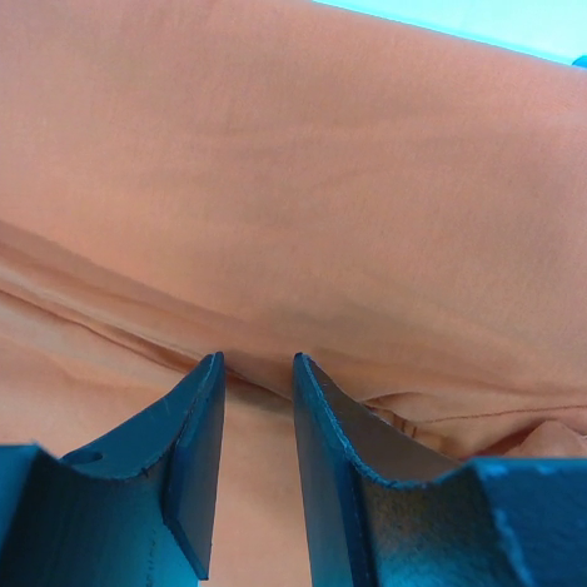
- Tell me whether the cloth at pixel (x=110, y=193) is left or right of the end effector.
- Should be left.
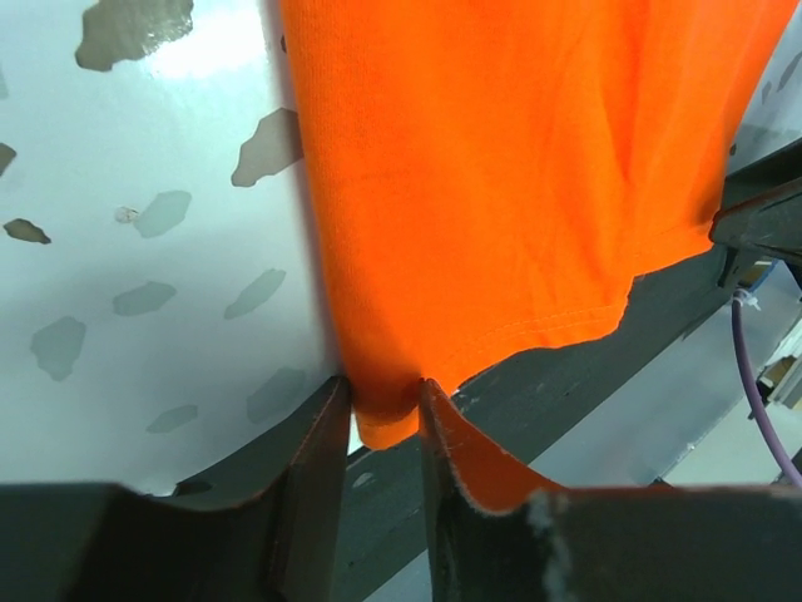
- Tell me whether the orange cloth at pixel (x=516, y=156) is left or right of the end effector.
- Should be right.
